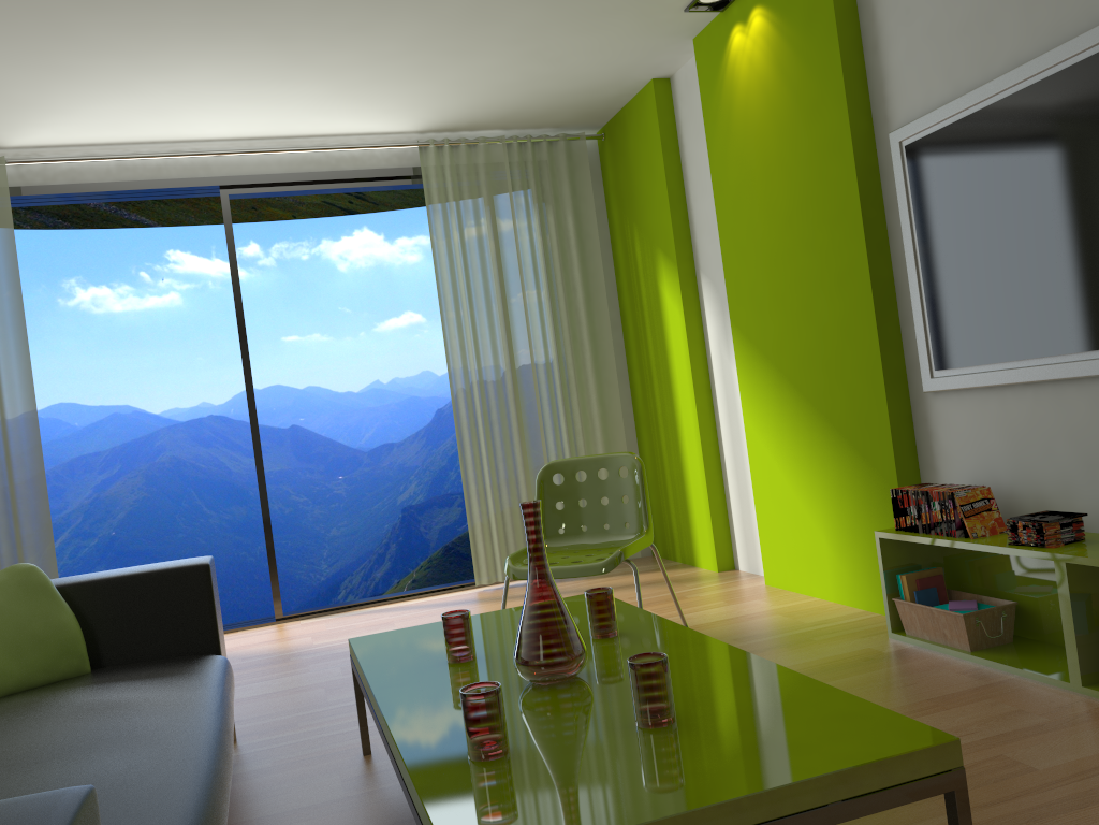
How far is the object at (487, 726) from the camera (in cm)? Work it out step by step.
Edge pixels: (479, 681), (490, 760)
Actual size ≈ 14.2 cm
Size in pixels = √((490 − 479)² + (760 − 681)²) = 80 px
Focal length ≈ 950 px
Distance = focal length × actual size ÷ size in pixels = 950 × 14.2 ÷ 80 = 168.6 cm
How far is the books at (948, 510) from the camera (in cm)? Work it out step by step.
Edge pixels: (892, 508), (999, 512)
Actual size ≈ 35.6 cm
Size in pixels = √((999 − 892)² + (512 − 508)²) = 107 px
Distance = focal length × actual size ÷ size in pixels = 950 × 35.6 ÷ 107 = 316.1 cm
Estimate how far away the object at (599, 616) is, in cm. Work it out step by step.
Edge pixels: (597, 587), (604, 639)
Actual size ≈ 13.7 cm
Size in pixels = √((604 − 597)² + (639 − 587)²) = 52 px
Distance = focal length × actual size ÷ size in pixels = 950 × 13.7 ÷ 52 = 250.3 cm
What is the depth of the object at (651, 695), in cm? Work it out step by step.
Edge pixels: (646, 652), (656, 728)
Actual size ≈ 14.1 cm
Size in pixels = √((656 − 646)² + (728 − 652)²) = 77 px
Distance = focal length × actual size ÷ size in pixels = 950 × 14.1 ÷ 77 = 174.0 cm
